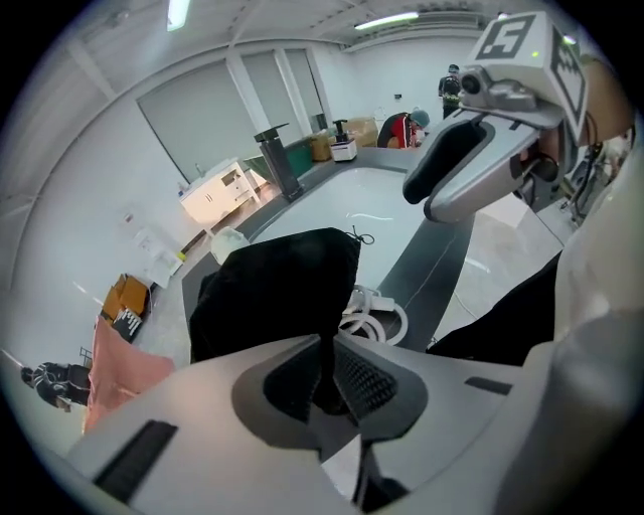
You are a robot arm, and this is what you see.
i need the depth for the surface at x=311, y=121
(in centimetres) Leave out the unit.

285.9

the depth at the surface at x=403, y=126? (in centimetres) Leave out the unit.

127.6

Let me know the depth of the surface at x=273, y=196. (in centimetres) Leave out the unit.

233.8

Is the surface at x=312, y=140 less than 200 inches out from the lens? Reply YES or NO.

YES

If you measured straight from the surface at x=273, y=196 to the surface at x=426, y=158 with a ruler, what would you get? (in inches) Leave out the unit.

102.4

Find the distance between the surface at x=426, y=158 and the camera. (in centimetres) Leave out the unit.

11.2

